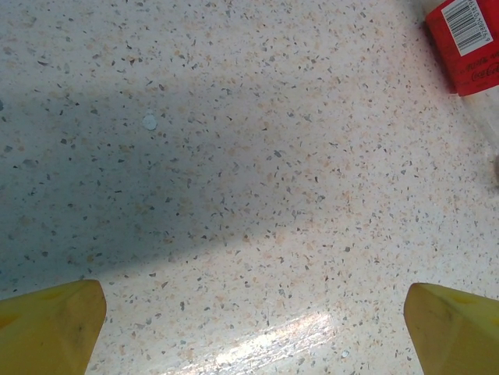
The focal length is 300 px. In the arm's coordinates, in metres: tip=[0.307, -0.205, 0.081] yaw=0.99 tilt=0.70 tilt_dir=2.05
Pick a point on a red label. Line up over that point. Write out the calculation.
Red label: at (463, 26)
Where the gripper would land: (203, 268)
Error right in the image ≈ 0.163 m
Error up in the image ≈ 0.152 m
Image right, in the arm's axes = (cos(yaw), sin(yaw)) = (cos(0.99), sin(0.99)) = (0.549, 0.836)
Image up, in the arm's axes = (-sin(yaw), cos(yaw)) = (-0.836, 0.549)
Move = error right × image right + error up × image up = 0.163 × (0.549, 0.836) + 0.152 × (-0.836, 0.549) = (-0.038, 0.220) m
Goal = tip + move = (0.307, -0.205) + (-0.038, 0.220) = (0.269, 0.015) m
Length of the move = √((-0.038)² + 0.220²) = 0.223 m
Lined up already (within 0.02 m)? 0.223 ≥ 0.02, so no
